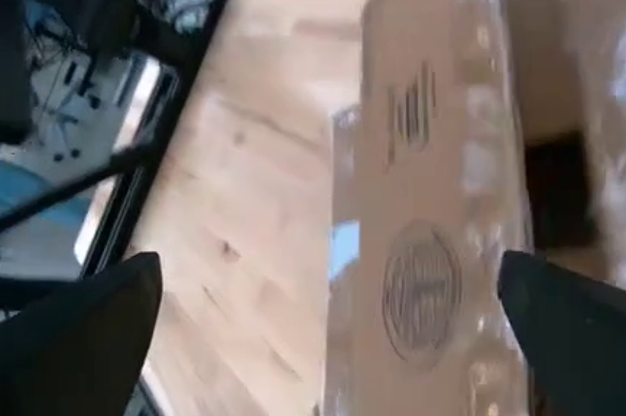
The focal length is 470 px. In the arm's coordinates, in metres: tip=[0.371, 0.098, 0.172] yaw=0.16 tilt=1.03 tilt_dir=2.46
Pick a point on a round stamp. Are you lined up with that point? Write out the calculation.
Round stamp: pixel (422, 289)
Where the gripper would land if it went straight down: (487, 298)
Offset right in the image ≈ -0.030 m
Offset up in the image ≈ 0.007 m
Image right, in the arm's axes = (cos(yaw), sin(yaw)) = (cos(0.16), sin(0.16)) = (0.987, 0.159)
Image up, in the arm's axes = (-sin(yaw), cos(yaw)) = (-0.159, 0.987)
Move = offset right * image right + offset up * image up = -0.030 * (0.987, 0.159) + 0.007 * (-0.159, 0.987) = (-0.031, 0.002) m
New position = tip + move = (0.371, 0.098) + (-0.031, 0.002) = (0.340, 0.100) m
Distance to move = sqrt((-0.031)^2 + 0.002^2) = 0.031 m
Lined up (within 0.02 m)? 0.031 >= 0.02, so no
